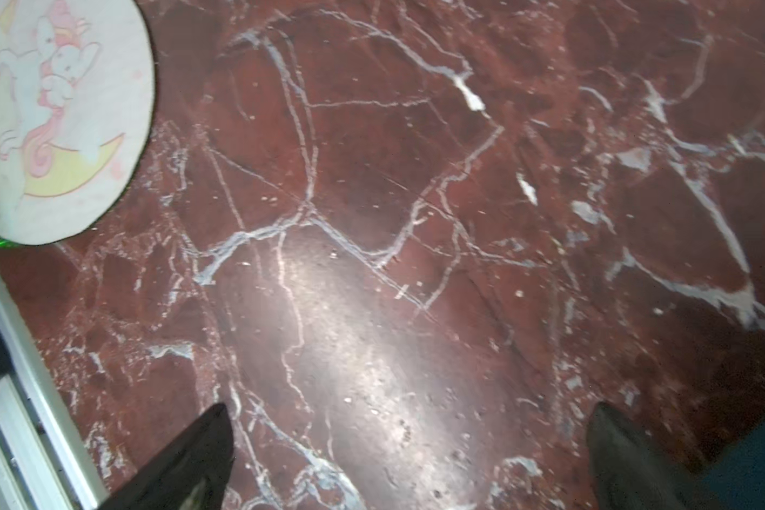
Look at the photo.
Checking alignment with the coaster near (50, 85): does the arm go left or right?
left
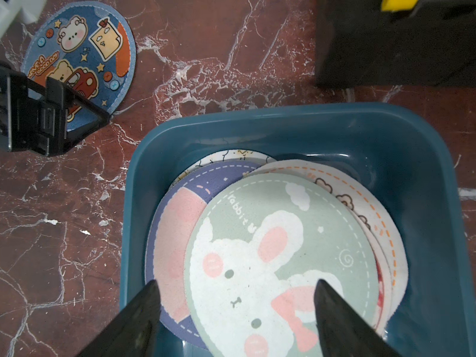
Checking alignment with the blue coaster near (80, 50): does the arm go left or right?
left
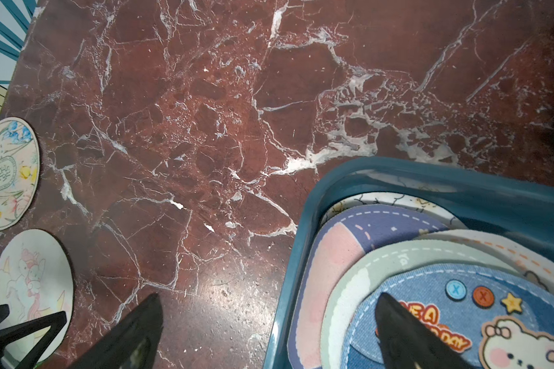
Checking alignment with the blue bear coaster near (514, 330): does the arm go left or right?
right
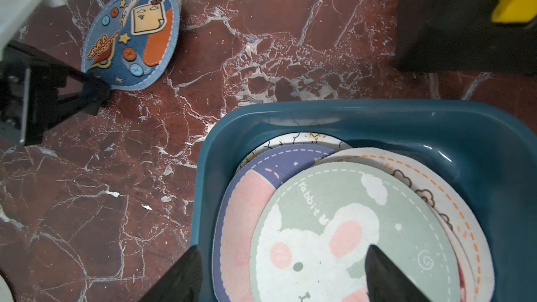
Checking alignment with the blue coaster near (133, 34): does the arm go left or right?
left
